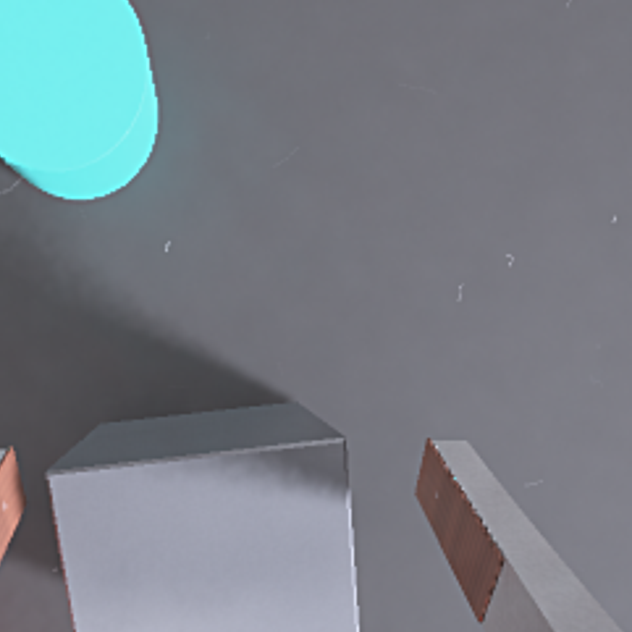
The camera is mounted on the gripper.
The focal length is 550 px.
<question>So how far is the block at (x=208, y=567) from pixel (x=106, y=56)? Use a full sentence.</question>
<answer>Between the block at (x=208, y=567) and pixel (x=106, y=56), the distance is 10.4 cm.</answer>
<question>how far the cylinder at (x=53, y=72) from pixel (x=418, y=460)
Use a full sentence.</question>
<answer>The distance separating the cylinder at (x=53, y=72) and pixel (x=418, y=460) is roughly 12.9 cm.</answer>
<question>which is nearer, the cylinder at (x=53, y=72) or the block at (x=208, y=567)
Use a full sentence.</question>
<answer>Between the cylinder at (x=53, y=72) and the block at (x=208, y=567), the lens is nearest to the block.</answer>
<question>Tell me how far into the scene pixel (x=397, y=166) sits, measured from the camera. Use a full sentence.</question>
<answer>The estimated depth of pixel (x=397, y=166) from the camera is 15.9 cm.</answer>
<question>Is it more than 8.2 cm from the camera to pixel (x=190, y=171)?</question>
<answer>Yes</answer>
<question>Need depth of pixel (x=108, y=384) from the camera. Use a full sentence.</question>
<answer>The estimated depth of pixel (x=108, y=384) from the camera is 14.0 cm.</answer>
